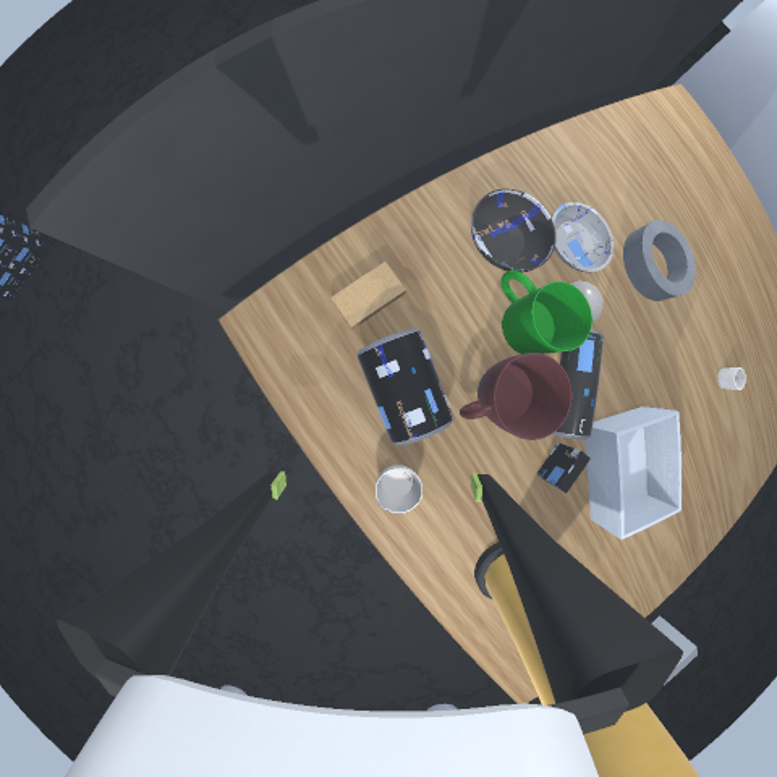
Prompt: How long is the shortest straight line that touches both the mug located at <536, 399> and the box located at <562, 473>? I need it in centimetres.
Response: 5.8 centimeters

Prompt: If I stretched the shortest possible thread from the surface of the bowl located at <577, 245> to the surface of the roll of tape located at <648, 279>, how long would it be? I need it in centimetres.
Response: 3.7 centimeters

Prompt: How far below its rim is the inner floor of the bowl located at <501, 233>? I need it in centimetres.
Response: 4.1 centimeters

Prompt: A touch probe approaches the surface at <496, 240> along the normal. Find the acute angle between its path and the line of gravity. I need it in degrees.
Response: 1°

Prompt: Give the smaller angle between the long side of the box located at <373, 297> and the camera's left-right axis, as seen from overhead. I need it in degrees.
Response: 35°

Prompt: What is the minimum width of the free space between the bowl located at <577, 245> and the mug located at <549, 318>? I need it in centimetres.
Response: 6.0 centimeters

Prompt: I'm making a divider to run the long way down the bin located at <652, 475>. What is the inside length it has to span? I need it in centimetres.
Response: 13.3 centimeters

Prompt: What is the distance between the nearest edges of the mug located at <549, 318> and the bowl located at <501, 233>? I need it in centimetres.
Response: 0.8 centimeters

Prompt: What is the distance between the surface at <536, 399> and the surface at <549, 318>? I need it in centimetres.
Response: 10.7 centimeters

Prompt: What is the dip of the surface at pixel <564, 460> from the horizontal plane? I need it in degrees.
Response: 89°

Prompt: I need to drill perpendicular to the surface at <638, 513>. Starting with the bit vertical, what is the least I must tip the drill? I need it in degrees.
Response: 90°

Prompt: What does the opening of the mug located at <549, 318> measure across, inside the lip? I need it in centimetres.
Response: 7.1 centimeters

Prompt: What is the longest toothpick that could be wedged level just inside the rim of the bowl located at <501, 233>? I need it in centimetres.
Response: 10.4 centimeters

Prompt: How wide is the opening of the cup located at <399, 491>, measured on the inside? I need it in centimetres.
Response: 5.1 centimeters

